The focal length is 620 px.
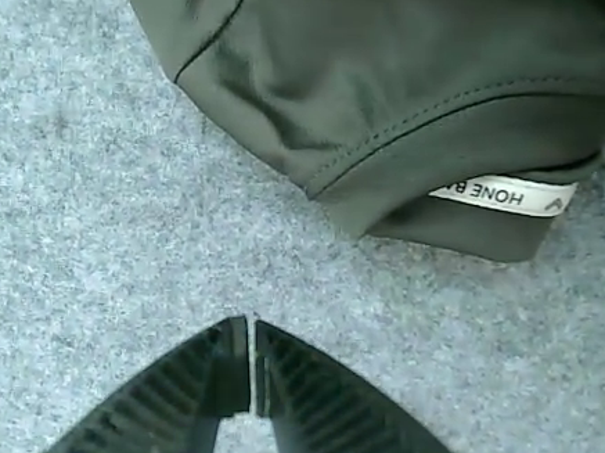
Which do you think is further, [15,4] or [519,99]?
[15,4]

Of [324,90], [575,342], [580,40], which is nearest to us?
[580,40]

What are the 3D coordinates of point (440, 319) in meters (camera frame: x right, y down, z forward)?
(0.046, 0.031, 0.207)

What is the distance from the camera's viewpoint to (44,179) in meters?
0.220

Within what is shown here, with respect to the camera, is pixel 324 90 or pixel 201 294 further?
pixel 201 294

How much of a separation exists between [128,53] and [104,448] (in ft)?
0.490

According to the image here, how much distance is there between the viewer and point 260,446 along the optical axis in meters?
0.226

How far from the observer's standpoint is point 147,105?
20.9cm

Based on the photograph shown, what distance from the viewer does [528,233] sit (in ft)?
0.578

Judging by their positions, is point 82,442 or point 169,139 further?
point 169,139

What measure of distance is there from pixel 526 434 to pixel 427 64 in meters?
0.126

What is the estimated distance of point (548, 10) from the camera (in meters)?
0.153

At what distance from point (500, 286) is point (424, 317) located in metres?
0.026

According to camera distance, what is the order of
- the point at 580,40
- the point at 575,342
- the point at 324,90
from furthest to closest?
1. the point at 575,342
2. the point at 324,90
3. the point at 580,40

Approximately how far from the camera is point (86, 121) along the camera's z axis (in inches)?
8.40

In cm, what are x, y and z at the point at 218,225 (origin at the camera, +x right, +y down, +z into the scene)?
(-2.9, 0.0, 21.3)

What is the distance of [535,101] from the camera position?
0.161 m

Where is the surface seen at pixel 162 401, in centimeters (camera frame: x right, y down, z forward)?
(-2.3, 2.9, 10.4)

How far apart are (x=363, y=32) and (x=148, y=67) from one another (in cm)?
7.7

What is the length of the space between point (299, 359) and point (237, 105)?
0.293 feet

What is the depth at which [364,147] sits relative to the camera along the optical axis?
17.4 centimetres

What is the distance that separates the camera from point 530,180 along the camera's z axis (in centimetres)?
16.8

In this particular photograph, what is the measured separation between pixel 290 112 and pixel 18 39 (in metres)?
0.102
